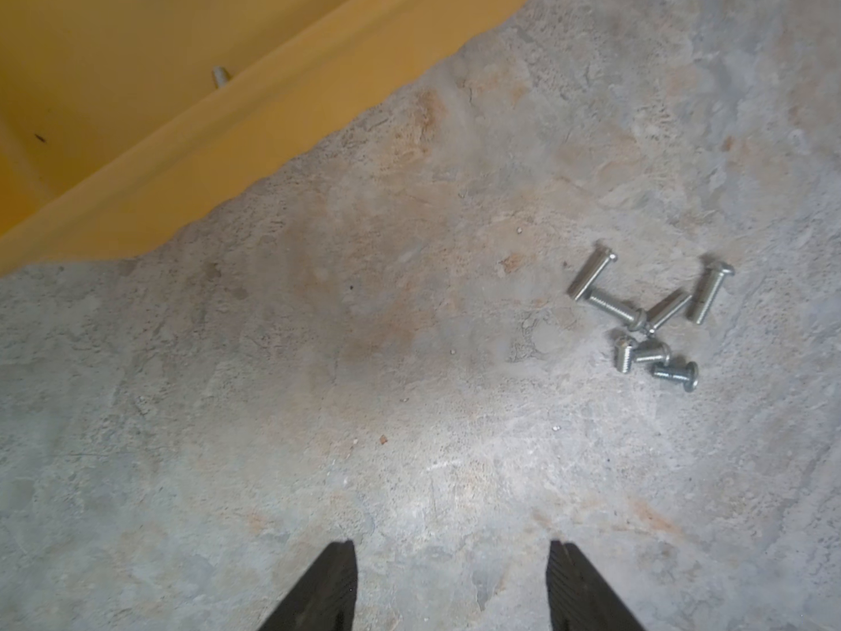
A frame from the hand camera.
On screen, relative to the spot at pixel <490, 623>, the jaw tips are higher.
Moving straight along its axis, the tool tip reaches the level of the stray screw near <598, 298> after 7.8cm.
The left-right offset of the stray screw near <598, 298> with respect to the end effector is 5.6cm to the right.
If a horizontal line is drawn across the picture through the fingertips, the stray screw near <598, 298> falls above it.
